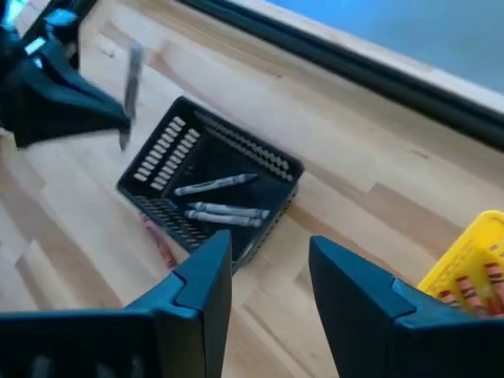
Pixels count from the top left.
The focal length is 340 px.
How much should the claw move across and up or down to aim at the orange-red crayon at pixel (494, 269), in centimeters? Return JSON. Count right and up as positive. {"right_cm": 16.2, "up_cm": -8.0}
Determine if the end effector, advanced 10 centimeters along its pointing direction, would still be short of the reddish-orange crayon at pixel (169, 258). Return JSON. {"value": true}
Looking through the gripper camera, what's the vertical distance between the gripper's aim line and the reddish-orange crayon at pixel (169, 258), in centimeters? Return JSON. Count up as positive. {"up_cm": -13.4}
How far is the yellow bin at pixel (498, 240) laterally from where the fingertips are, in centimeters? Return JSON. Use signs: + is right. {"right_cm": 15.5}
